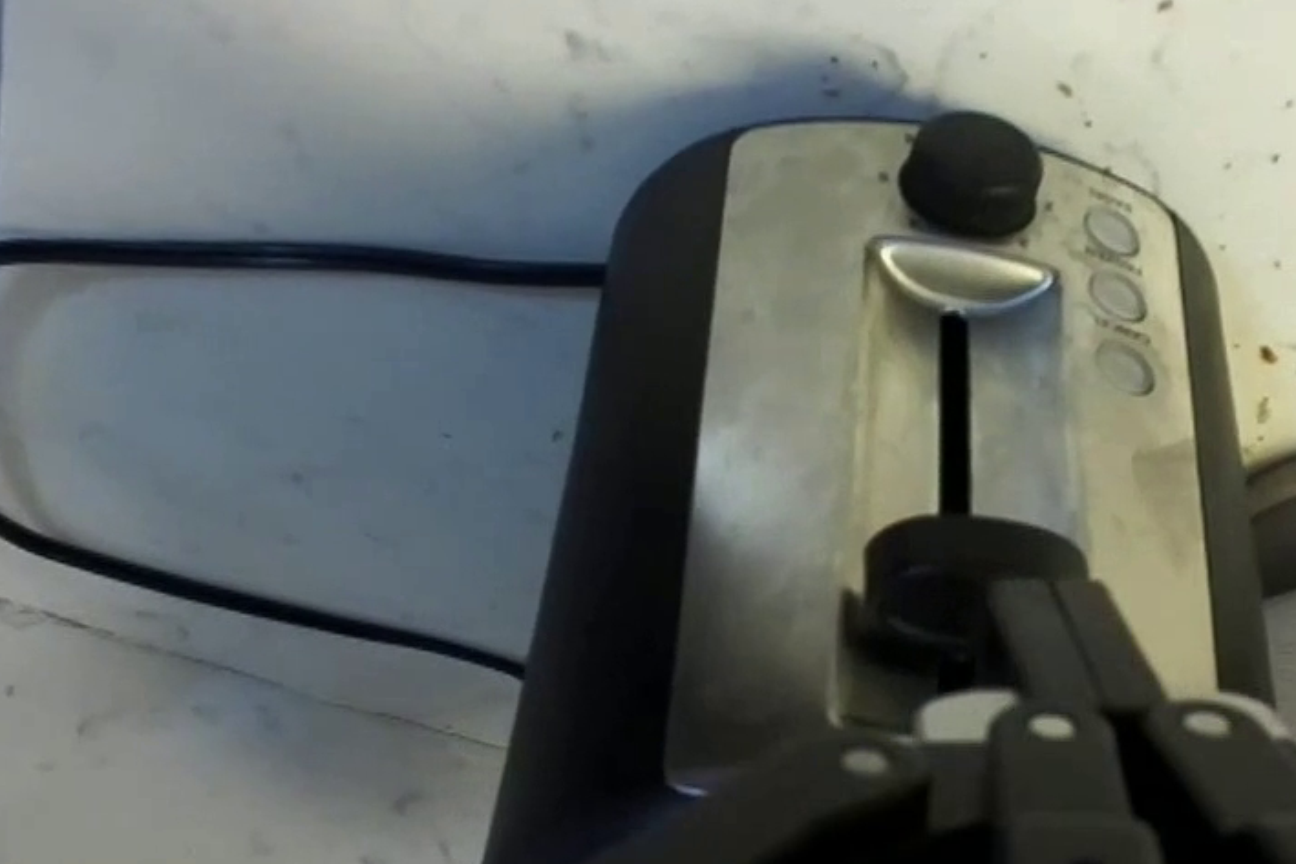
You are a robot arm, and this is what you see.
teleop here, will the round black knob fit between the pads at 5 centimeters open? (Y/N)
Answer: Y.
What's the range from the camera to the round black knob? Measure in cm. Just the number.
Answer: 25.7
